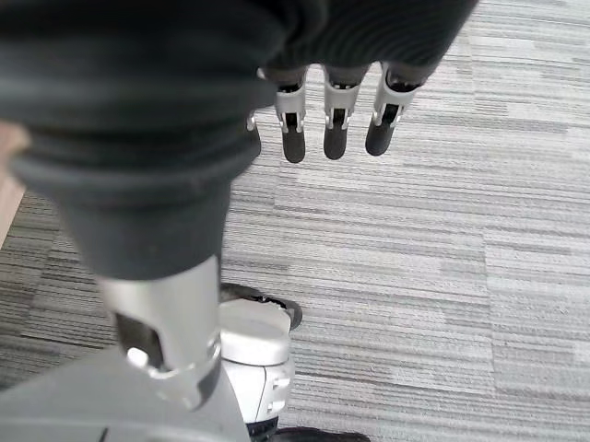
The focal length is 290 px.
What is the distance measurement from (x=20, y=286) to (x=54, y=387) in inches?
22.54

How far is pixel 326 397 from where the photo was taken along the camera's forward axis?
47.1 centimetres

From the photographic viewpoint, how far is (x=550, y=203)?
0.540m

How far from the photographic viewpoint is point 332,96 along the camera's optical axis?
15.0 centimetres

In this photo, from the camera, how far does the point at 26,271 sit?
548mm

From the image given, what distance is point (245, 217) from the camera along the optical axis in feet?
1.822

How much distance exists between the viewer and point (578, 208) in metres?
0.534

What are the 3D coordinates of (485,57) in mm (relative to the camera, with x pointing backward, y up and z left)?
(-649, 397, -456)

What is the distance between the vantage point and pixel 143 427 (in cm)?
11.6

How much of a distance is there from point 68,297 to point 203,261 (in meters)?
0.599

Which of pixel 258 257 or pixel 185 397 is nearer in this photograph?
pixel 185 397

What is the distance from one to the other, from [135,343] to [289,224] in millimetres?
481

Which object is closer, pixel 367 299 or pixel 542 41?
pixel 367 299

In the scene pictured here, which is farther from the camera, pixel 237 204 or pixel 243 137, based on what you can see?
pixel 237 204

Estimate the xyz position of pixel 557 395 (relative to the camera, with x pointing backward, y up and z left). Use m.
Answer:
(-0.451, -0.253, -0.435)

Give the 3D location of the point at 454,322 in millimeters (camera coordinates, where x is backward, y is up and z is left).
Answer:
(-489, -147, -291)

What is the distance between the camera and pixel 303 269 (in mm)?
523

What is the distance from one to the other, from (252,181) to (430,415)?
0.500 metres

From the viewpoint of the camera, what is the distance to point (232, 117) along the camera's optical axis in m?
0.055

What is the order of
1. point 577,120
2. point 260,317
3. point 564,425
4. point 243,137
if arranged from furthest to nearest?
point 577,120 > point 564,425 > point 260,317 > point 243,137

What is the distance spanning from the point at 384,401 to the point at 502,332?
22.6 cm

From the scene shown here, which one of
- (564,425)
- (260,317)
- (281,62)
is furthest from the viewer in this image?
(564,425)

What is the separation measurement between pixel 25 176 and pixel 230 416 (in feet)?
0.413
